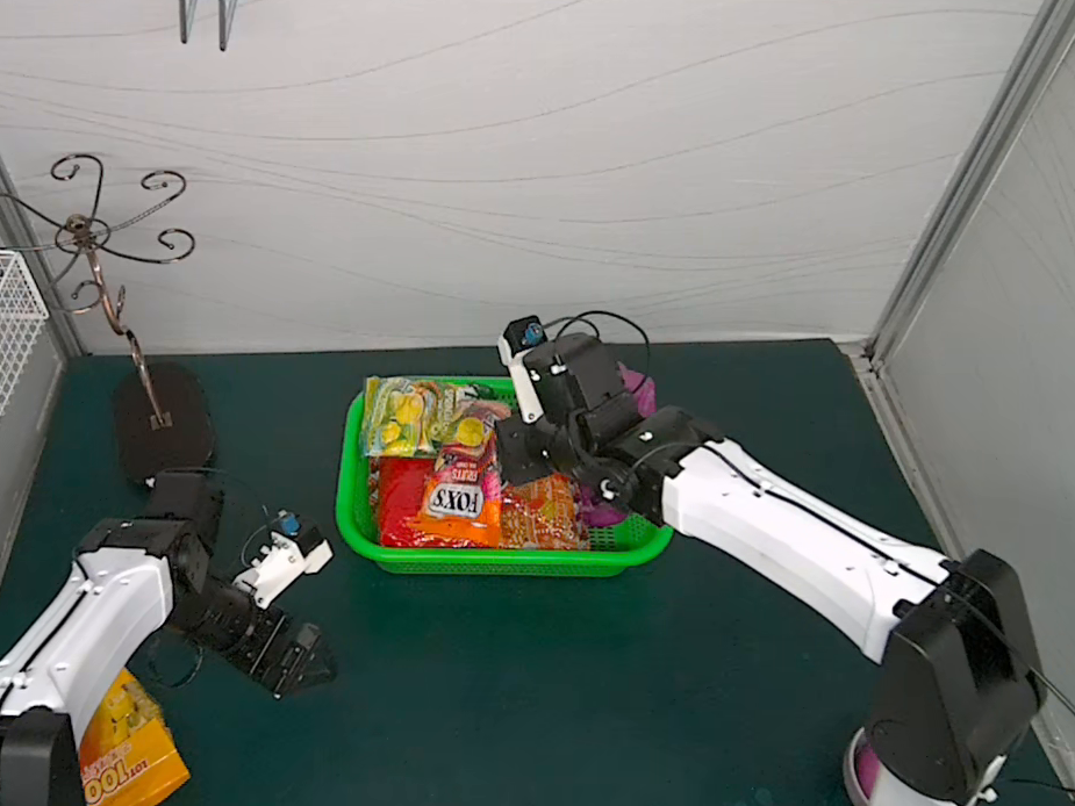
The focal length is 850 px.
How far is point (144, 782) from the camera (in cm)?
79.6
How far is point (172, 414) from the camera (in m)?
1.140
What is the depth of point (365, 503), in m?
1.002
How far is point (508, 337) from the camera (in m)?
0.790
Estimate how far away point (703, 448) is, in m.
0.623
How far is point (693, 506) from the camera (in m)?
0.608
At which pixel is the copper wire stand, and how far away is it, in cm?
(79, 236), 90.4 cm
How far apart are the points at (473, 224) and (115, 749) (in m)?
0.754
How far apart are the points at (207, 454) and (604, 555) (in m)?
0.520
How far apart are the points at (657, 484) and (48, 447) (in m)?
0.852
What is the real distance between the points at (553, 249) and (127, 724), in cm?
78.7
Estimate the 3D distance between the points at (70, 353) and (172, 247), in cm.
44.8
